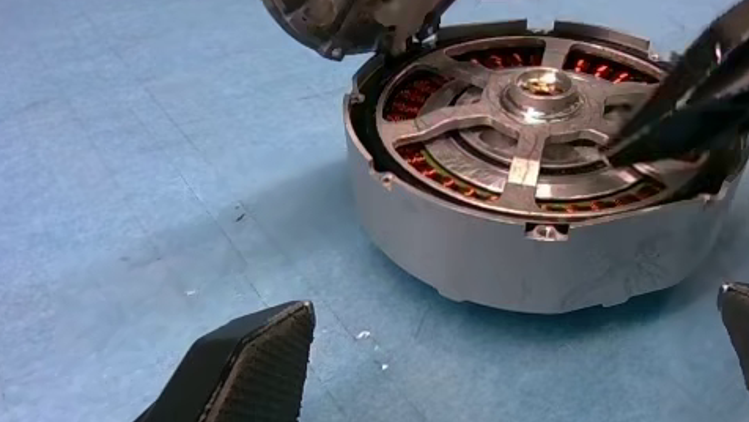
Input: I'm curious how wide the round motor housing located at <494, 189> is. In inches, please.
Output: 3.2 inches
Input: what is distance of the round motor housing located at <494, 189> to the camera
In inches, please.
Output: 4.8 inches
